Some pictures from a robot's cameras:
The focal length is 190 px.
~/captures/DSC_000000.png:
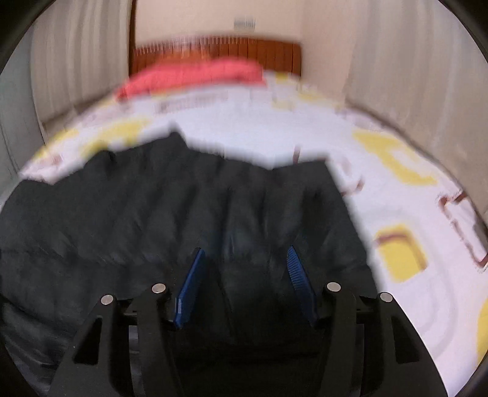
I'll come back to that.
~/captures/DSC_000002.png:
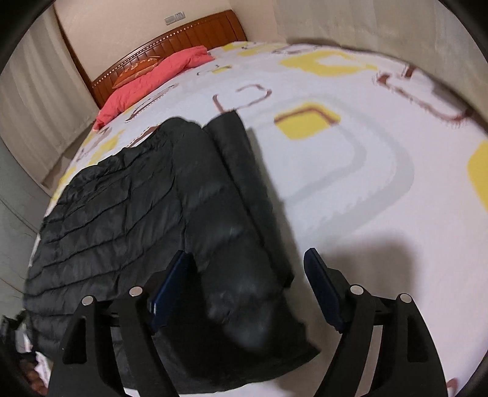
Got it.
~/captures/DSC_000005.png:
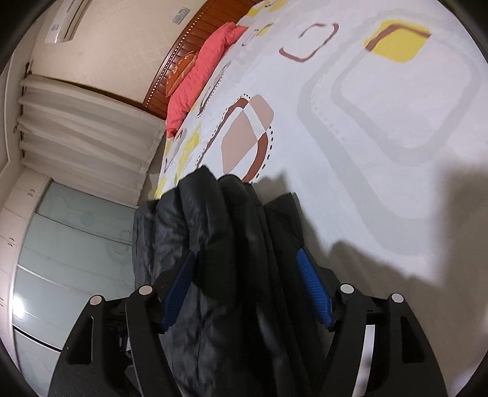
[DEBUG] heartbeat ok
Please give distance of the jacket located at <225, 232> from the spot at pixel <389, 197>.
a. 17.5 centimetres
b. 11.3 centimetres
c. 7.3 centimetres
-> b.
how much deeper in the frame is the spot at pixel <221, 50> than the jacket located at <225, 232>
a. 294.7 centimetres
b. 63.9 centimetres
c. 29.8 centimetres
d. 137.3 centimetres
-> b.
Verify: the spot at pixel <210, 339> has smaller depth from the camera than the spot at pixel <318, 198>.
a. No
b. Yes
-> b.
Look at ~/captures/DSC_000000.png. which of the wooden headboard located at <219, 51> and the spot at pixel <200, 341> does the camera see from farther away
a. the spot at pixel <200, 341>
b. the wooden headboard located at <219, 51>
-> b.
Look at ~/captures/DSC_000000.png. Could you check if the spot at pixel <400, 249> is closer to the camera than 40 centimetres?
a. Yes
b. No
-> a.
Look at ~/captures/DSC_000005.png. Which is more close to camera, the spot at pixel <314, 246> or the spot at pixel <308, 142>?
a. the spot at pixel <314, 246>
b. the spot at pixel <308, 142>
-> a.
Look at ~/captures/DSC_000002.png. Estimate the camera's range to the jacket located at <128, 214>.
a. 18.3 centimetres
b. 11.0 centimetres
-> a.
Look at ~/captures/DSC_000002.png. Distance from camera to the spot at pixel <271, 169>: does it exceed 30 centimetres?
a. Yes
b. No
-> b.
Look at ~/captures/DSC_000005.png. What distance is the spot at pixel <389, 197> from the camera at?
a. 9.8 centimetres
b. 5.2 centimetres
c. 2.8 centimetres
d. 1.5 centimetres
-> a.
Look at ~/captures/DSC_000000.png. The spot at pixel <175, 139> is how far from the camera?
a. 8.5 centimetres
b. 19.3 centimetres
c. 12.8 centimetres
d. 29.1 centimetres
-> d.
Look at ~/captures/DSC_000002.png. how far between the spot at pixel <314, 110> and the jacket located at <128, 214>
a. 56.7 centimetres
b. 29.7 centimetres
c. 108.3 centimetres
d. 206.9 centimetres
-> b.
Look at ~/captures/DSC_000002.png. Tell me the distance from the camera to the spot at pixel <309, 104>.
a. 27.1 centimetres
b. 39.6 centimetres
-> a.
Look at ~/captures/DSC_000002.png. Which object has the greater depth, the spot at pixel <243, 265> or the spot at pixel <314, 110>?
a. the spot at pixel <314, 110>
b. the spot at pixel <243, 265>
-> a.
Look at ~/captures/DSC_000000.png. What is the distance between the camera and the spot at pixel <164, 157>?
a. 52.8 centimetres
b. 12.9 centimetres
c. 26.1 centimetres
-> c.
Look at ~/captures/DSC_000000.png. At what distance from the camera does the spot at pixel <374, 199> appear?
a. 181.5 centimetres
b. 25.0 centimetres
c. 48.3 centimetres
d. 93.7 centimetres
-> b.
